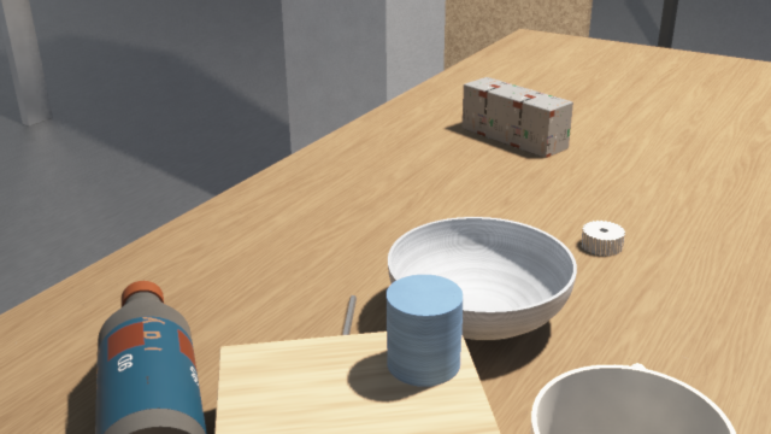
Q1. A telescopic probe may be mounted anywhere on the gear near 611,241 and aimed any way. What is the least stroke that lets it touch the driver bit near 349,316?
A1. About 21.4cm.

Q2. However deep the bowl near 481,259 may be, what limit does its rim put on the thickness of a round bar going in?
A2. About 13.5cm.

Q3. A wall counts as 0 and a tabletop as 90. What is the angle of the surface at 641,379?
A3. About 0°.

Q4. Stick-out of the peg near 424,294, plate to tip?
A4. About 5.0cm.

